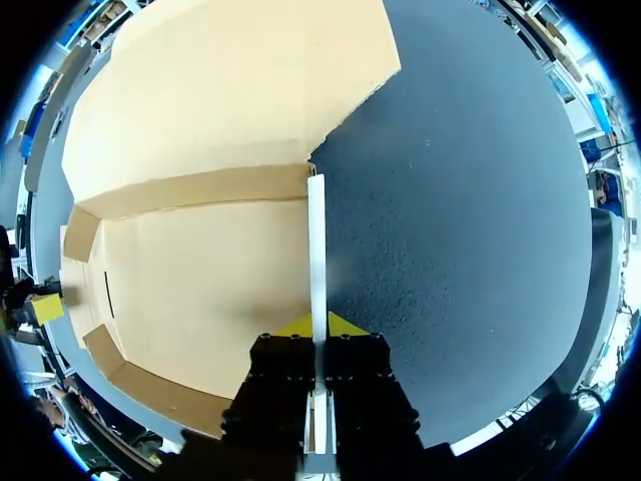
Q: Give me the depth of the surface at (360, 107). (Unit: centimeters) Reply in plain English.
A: Relative to the camera, the surface at (360, 107) sits at a depth of 11.0 cm.
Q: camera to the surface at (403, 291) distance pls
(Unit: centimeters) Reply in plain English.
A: The z-distance from the camera to the surface at (403, 291) is 11.2 cm.
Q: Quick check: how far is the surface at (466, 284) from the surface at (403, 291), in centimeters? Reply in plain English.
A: From the surface at (466, 284) to the surface at (403, 291) it is 4.7 cm.
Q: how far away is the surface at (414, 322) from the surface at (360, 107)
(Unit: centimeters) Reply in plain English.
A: Measured point to point, the surface at (360, 107) and the surface at (414, 322) are 13.5 cm apart.
